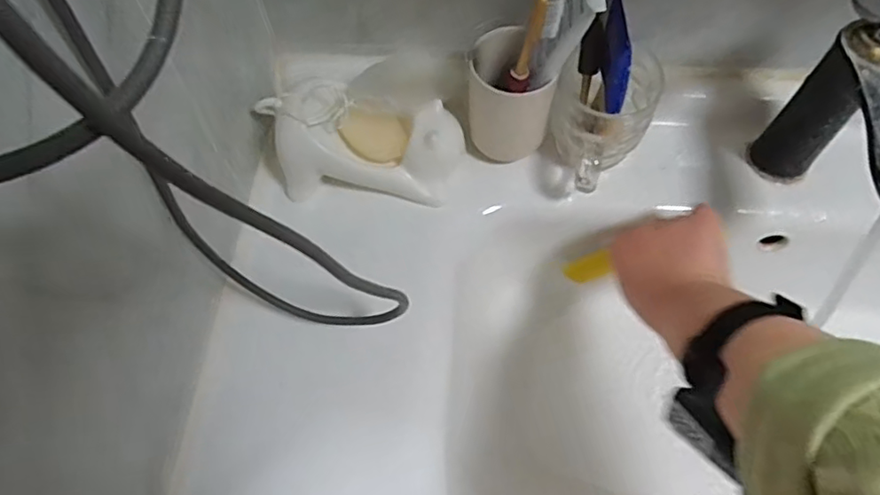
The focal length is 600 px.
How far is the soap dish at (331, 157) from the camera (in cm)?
50.4
